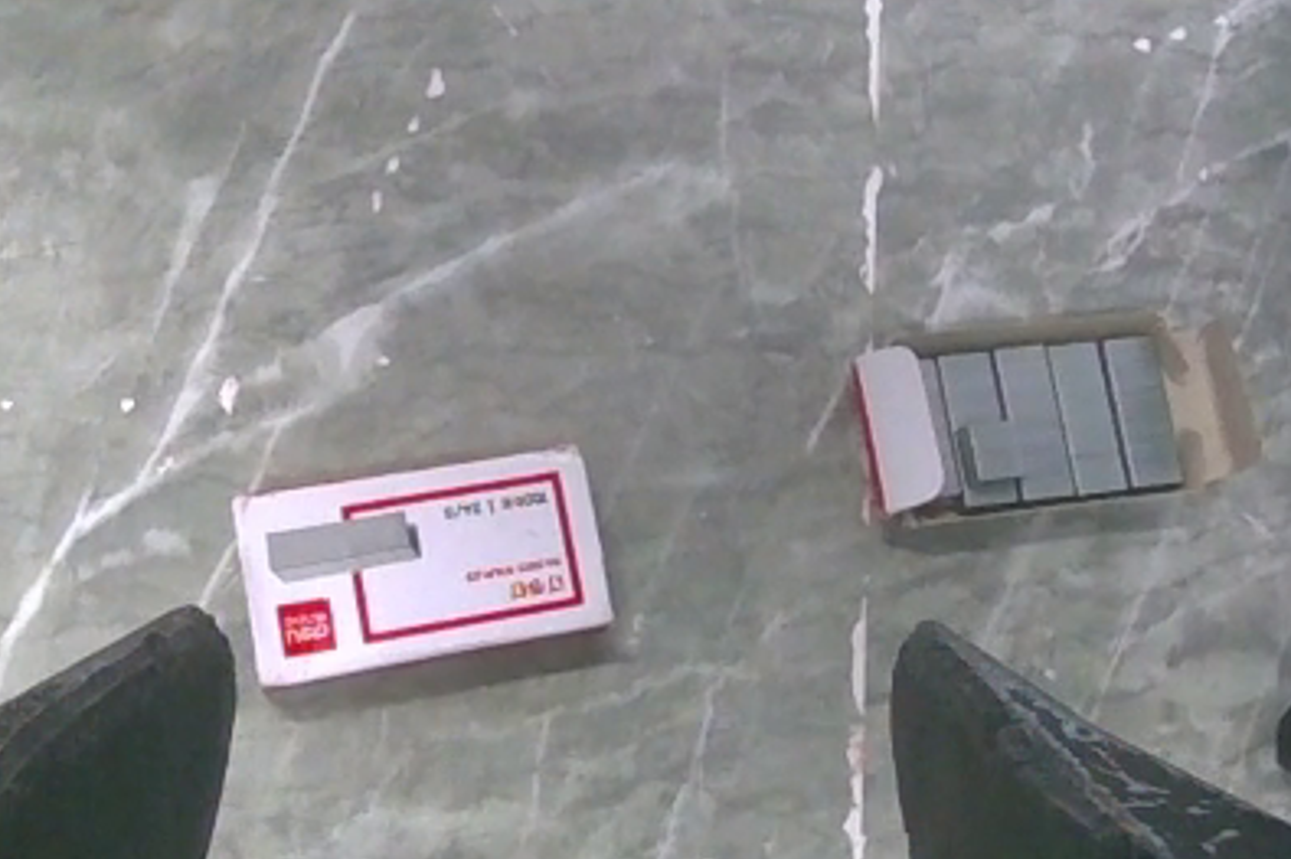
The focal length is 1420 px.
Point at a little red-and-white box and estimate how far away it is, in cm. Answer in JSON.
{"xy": [419, 563], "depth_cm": 27.2}
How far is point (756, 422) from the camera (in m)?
0.307
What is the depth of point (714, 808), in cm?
28.9
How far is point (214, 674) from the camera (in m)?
0.144
